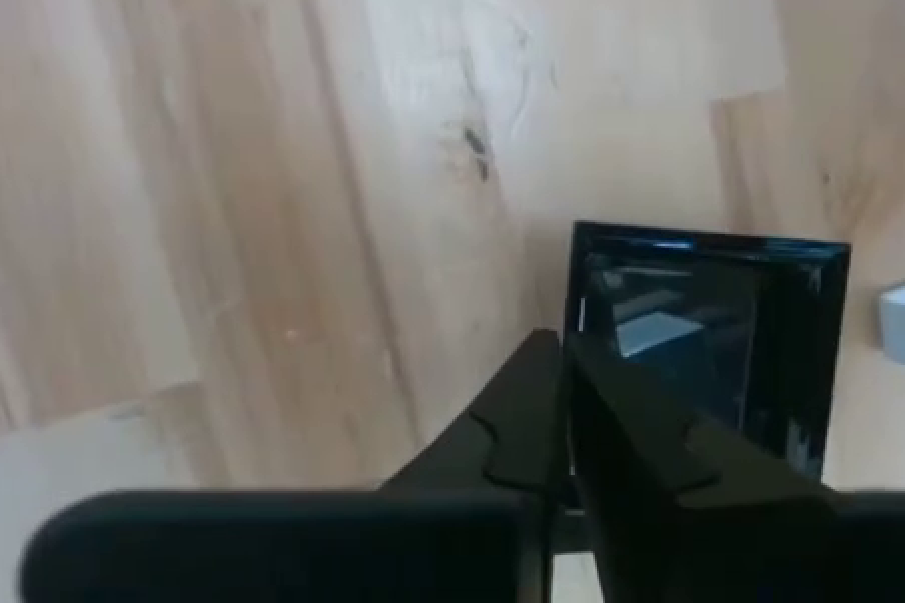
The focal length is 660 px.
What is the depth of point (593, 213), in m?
0.13
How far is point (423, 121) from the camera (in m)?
0.12
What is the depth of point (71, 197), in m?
0.11
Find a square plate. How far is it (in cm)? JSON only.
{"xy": [741, 333], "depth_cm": 12.6}
